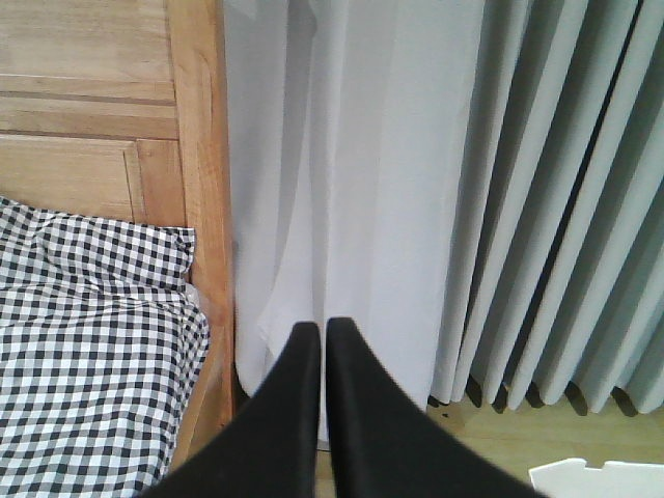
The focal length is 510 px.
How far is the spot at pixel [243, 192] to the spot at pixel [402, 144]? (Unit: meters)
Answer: around 0.291m
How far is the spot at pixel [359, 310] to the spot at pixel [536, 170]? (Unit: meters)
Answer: around 0.458m
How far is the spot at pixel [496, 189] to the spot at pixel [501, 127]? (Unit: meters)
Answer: around 0.124m
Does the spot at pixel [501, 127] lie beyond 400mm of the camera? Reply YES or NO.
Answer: YES
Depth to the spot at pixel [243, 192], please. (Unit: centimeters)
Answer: around 92.0cm
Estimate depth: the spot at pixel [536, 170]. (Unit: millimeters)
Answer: around 1046mm
